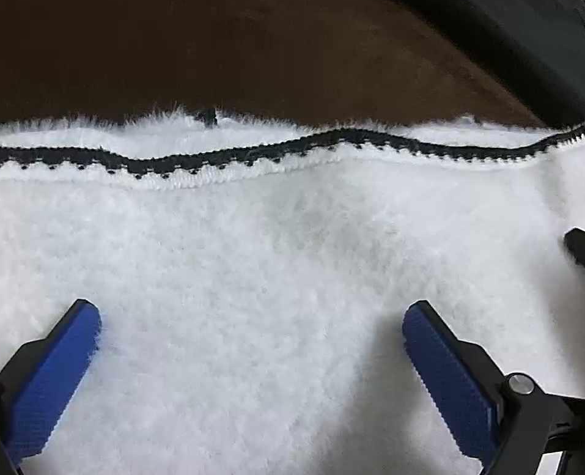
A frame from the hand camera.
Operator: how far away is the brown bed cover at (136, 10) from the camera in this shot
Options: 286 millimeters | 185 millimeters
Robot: 185 millimeters
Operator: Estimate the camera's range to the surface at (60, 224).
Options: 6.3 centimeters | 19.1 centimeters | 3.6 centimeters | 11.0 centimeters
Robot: 11.0 centimeters
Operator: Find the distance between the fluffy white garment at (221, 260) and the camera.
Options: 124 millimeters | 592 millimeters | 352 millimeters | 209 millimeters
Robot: 124 millimeters
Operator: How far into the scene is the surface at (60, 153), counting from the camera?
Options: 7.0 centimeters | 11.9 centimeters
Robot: 11.9 centimeters
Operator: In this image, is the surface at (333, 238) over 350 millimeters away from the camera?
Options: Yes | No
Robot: No
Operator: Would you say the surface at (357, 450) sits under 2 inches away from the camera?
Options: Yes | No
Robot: No
